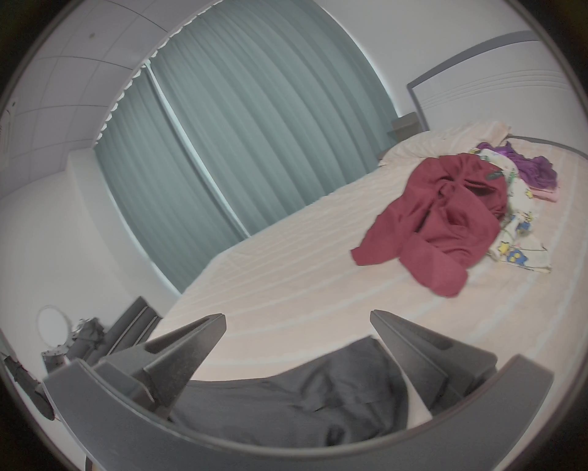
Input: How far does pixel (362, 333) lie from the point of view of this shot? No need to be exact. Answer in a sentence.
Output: From the look of it, pixel (362, 333) is 202 millimeters from the camera.
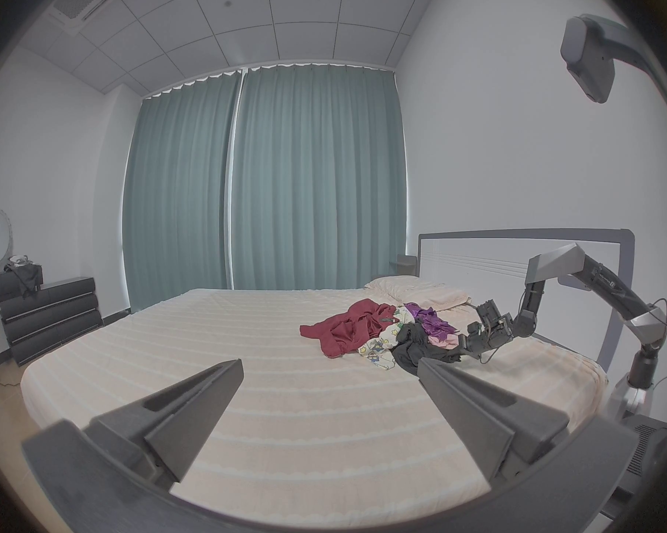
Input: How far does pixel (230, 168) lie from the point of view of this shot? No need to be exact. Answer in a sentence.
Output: From the look of it, pixel (230, 168) is 1640 millimeters from the camera.
